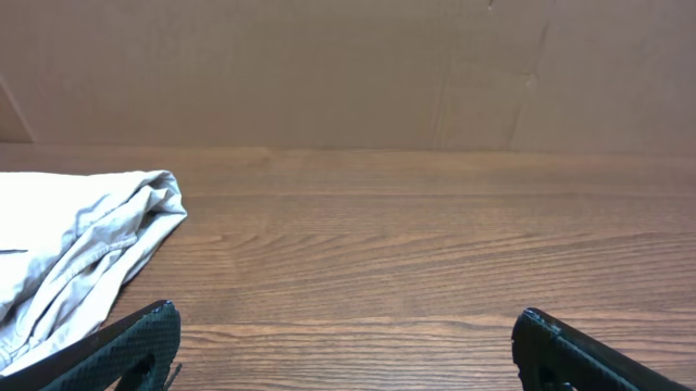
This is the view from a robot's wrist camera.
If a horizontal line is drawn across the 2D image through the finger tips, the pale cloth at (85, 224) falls above it.
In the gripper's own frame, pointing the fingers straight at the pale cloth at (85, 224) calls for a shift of 231 mm to the left and 85 mm down.
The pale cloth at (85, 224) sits 313 mm from the gripper's fingertips.
